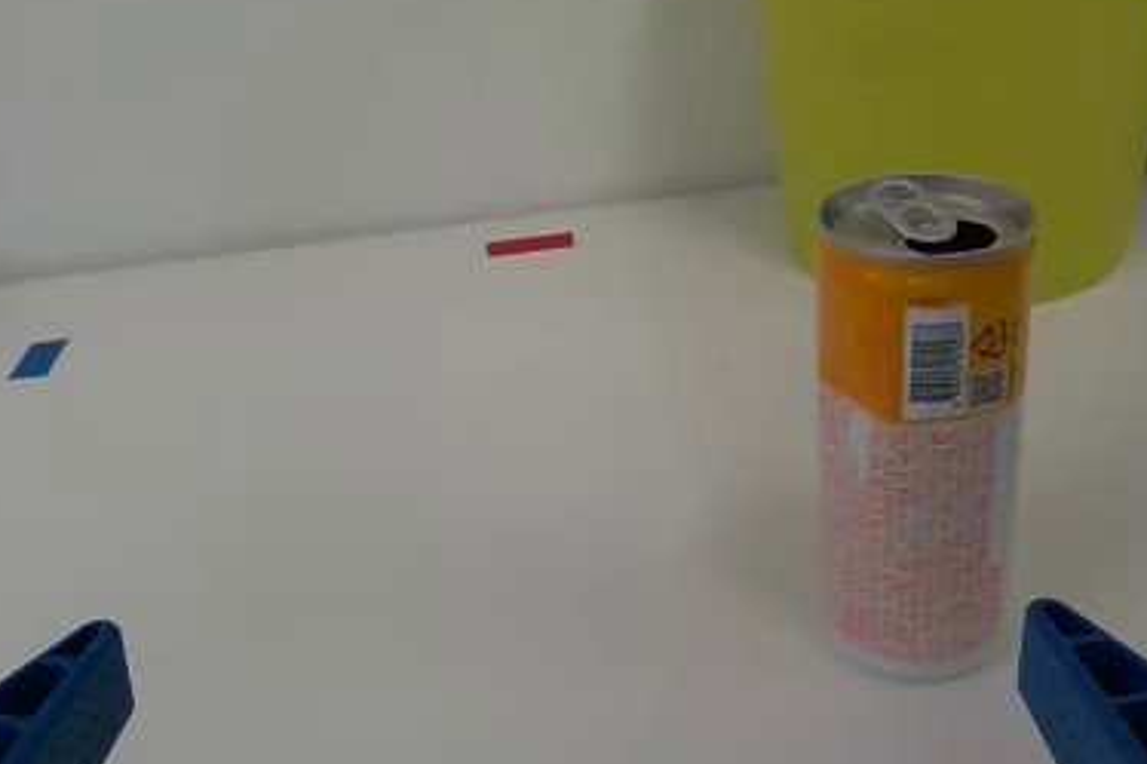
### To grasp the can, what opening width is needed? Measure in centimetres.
4.9

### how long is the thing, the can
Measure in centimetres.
13.6

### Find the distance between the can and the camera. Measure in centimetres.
29.5

